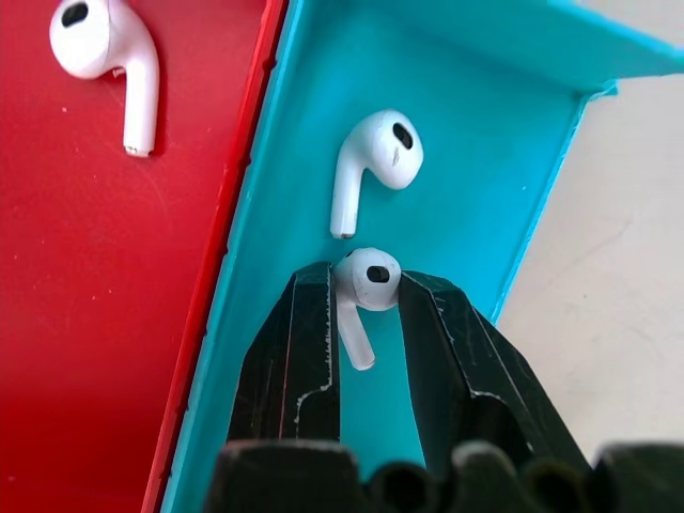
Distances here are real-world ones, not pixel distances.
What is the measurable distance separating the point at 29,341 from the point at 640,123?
162 millimetres

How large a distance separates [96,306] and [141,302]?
0.010m

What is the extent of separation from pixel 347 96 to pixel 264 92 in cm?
3.1

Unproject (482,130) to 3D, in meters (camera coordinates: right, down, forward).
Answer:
(0.035, -0.030, 0.101)

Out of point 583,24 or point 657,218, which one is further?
point 657,218

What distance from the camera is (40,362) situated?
104 millimetres

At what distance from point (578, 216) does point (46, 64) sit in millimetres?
130

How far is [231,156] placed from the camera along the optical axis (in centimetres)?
7.1

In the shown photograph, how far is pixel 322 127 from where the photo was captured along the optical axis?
0.098 metres

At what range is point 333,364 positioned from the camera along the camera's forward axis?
6.3 cm

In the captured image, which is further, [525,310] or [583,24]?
[525,310]

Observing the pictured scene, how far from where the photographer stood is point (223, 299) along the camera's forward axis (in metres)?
0.077

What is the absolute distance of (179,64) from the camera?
0.091m

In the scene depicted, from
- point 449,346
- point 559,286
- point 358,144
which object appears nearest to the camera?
point 449,346

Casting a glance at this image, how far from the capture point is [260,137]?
2.81 inches

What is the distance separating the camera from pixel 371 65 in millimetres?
95

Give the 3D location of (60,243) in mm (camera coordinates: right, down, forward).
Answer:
(-64, -3, 97)

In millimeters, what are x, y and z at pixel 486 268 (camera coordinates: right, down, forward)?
(39, 4, 111)

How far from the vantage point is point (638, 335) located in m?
0.123

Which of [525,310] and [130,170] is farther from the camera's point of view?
[525,310]

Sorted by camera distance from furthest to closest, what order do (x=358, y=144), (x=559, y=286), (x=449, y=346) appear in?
(x=559, y=286) > (x=358, y=144) > (x=449, y=346)

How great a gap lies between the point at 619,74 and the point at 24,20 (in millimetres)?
120
